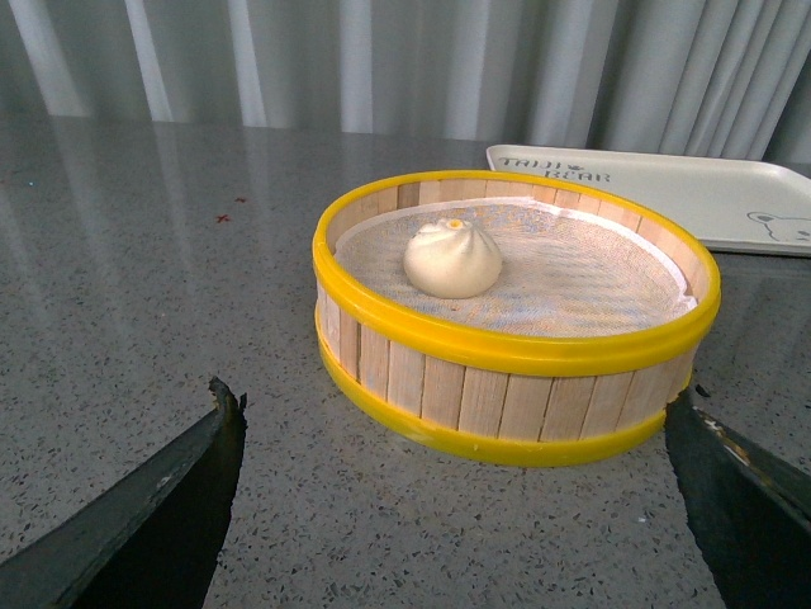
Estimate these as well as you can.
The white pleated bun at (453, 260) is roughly 5.7 centimeters across.
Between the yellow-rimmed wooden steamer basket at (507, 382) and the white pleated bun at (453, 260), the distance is 9.6 centimeters.
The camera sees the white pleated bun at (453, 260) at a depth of 28.0 centimeters.
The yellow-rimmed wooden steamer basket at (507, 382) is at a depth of 20.3 centimeters.
